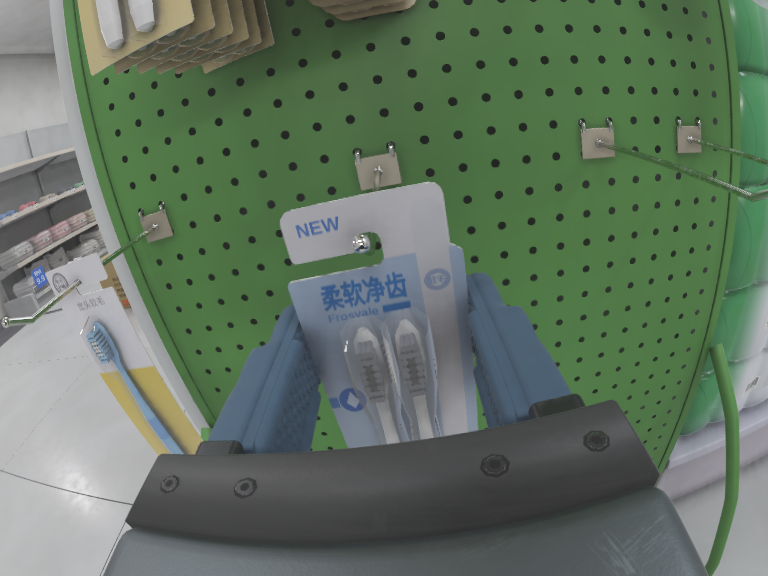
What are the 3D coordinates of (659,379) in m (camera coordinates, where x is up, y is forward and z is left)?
(-0.106, 0.360, -0.319)

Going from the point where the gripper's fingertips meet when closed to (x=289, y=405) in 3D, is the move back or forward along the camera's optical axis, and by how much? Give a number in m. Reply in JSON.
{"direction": "back", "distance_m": 0.042}

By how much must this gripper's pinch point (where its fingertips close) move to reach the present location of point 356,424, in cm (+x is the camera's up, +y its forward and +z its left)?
(-4.7, 0.7, 1.4)

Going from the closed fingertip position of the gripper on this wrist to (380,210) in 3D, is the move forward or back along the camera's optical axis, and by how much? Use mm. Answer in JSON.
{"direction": "back", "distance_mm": 35}

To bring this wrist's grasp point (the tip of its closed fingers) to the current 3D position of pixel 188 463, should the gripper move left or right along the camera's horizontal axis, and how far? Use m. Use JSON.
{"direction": "left", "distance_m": 0.042}

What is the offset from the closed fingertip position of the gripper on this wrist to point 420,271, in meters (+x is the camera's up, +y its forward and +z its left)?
(0.018, -0.025, -0.010)

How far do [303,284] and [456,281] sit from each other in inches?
2.04

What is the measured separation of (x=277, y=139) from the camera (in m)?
0.267

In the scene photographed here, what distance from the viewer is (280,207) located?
291mm

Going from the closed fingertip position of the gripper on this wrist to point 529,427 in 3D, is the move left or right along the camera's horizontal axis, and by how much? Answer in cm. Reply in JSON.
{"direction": "right", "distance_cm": 2.3}

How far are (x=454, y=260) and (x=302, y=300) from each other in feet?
0.175

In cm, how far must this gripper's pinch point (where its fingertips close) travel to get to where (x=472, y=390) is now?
4.5

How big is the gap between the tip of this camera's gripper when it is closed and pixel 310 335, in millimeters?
33

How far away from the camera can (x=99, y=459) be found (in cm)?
88.4

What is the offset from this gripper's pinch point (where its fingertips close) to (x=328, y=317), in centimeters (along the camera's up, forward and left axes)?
(0.2, -1.8, 2.2)

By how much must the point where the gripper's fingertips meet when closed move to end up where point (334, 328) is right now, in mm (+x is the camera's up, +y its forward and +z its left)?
(-2, -16, 20)

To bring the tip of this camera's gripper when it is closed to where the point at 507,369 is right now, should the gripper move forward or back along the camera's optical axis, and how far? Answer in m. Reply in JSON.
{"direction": "back", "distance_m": 0.062}

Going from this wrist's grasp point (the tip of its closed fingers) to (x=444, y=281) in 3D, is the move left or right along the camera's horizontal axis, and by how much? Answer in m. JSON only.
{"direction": "right", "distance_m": 0.018}

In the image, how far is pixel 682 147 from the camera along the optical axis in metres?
0.249

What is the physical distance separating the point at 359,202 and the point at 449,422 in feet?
0.339
